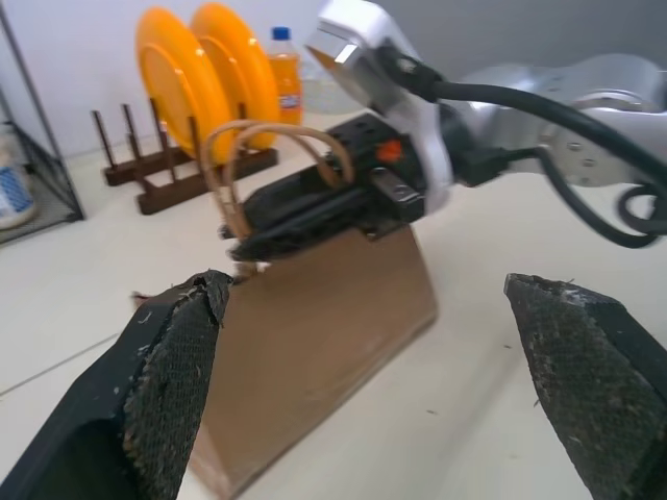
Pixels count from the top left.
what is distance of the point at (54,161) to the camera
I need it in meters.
around 0.437 m
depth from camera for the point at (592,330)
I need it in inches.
around 2.8 in
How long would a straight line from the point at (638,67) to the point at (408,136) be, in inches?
around 5.0 in
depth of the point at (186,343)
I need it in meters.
around 0.076 m
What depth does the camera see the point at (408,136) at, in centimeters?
around 19.9 cm
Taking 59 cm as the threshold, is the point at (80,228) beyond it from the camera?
nope
